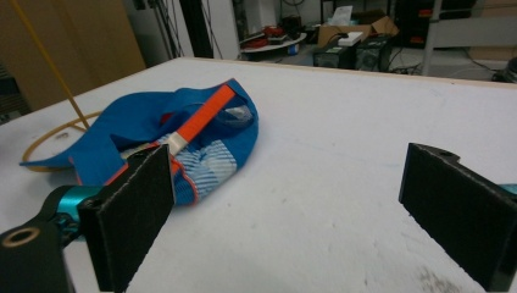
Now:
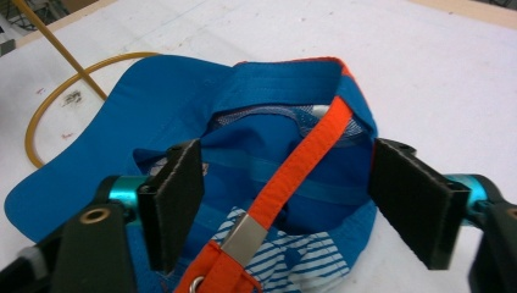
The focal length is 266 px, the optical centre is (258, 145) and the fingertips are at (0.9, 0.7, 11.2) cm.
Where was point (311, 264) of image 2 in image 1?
[211, 154]
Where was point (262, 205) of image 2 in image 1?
[184, 130]
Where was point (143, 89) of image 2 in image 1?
[116, 113]
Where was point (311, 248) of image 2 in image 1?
[211, 148]
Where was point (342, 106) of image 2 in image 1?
[228, 89]
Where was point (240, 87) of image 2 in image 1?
[179, 99]
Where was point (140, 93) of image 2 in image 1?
[115, 116]
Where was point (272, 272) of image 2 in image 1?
[191, 163]
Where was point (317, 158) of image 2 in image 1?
[215, 110]
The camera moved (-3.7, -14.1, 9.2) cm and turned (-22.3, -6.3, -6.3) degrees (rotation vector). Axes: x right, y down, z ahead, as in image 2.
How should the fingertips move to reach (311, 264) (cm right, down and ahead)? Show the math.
Same point in image 1: (211, 154)
Lens distortion: small
Corrected for the turn = (211, 154) rotated by (22.3, 6.3, 6.3) degrees = (244, 43)
Shift in y = 43 − 264 = -221 px
Pixels from centre = 43 − 145 = -102 px
Depth = (focal length × move down − pixels from centre × move ahead) / shift = (266 × (-14.1) − (-102) × 9.2) / (-221) = (-3750.6 − (-938.4)) / (-221) = -2812.2 / (-221) = 12.7 cm
Right of the camera = (x − centre x) × depth / focal length = (311 − 258) × 12.7 / 266 = 2.5 cm
Down from the camera = (y − centre y) × depth / focal length = (264 − 145) × 12.7 / 266 = 5.7 cm
From the fingertips = (right, down, depth) − fingertips = (2.5, 5.7, 12.7) − (0.9, 0.7, 11.2) = (1.6, 5.0, 1.5) cm
Would the fingertips close on that exact spot? no
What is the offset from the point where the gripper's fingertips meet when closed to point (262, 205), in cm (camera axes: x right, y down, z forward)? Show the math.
Same point in image 1: (184, 130)
Lens distortion: small
Corrected for the turn = (184, 130) rotated by (22.3, 6.3, 6.3) degrees = (217, 12)
Shift in y = 12 − 205 = -193 px
Pixels from centre = 12 − 145 = -133 px
Depth = (focal length × move down − pixels from centre × move ahead) / shift = (266 × (-14.1) − (-133) × 9.2) / (-193) = (-3750.6 − (-1223.6)) / (-193) = -2527 / (-193) = 13.1 cm
Right of the camera = (x − centre x) × depth / focal length = (262 − 258) × 13.1 / 266 = 0.2 cm
Down from the camera = (y − centre y) × depth / focal length = (205 − 145) × 13.1 / 266 = 3.0 cm
From the fingertips = (right, down, depth) − fingertips = (0.2, 3.0, 13.1) − (0.9, 0.7, 11.2) = (-0.7, 2.3, 1.9) cm
Would the fingertips close on that exact spot? no
